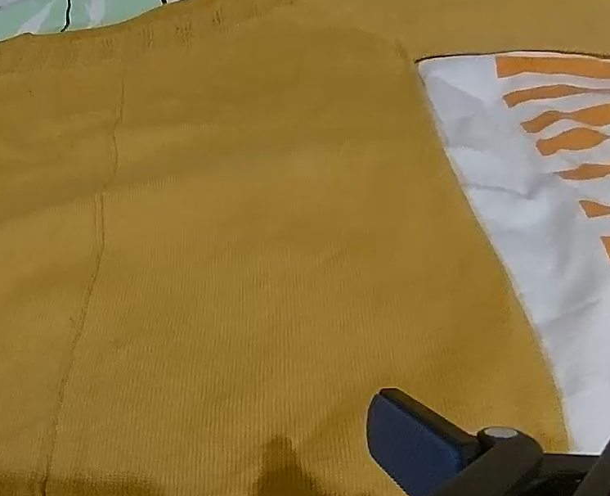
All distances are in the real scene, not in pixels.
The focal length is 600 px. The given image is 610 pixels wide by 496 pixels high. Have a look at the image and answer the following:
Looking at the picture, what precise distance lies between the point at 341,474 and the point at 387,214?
0.13 meters

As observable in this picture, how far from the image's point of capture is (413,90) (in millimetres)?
380

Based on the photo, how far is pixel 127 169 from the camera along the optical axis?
335mm

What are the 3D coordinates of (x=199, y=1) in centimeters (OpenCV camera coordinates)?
(-8.4, -21.5, 49.6)

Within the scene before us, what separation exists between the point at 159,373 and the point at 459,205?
165mm

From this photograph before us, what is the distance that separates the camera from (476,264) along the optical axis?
271 mm

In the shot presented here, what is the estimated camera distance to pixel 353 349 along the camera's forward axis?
9.55 inches

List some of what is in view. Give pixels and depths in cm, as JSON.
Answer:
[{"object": "white duvet cover", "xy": [576, 291], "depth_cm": 25.9}]

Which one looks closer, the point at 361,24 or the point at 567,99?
the point at 567,99

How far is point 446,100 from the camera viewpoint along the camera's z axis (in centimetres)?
37.9

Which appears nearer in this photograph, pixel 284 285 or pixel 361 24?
pixel 284 285

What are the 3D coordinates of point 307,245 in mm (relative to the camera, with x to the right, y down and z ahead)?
(1, -1, 283)

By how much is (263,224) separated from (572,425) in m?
0.17

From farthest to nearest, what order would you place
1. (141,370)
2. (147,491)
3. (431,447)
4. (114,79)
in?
(114,79)
(141,370)
(147,491)
(431,447)

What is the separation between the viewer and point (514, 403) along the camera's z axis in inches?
8.68

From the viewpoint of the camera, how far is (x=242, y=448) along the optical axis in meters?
0.21

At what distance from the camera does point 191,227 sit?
0.29 metres

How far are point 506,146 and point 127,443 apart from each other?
0.26m
